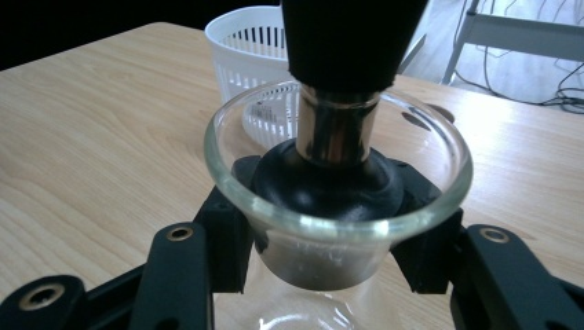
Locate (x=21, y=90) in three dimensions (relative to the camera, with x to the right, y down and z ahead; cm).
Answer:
(-34.7, -9.6, 38.2)

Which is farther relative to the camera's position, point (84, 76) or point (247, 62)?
point (84, 76)

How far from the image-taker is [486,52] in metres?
2.074

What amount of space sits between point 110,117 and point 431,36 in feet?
8.673

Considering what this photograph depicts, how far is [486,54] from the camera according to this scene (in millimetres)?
2065

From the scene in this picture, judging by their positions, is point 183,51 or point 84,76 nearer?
point 84,76

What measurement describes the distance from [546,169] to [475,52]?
7.390ft

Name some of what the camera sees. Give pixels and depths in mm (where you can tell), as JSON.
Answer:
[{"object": "black stopper", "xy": [353, 41]}, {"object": "glass bottle", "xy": [320, 230]}, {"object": "white basket", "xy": [251, 41], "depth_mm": 314}, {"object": "black plunger", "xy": [345, 103]}]

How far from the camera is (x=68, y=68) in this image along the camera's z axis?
43.4 cm

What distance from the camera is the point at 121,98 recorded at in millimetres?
365

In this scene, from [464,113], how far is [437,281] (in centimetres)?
31.9

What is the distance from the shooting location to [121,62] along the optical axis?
44.7 cm

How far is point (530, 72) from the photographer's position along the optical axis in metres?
1.869

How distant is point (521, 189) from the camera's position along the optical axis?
0.820 ft

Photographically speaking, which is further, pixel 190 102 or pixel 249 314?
pixel 190 102

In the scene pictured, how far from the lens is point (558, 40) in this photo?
4.494 feet

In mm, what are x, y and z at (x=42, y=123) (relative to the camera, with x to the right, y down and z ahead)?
(-274, -46, 326)

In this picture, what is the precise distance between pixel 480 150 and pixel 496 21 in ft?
5.074
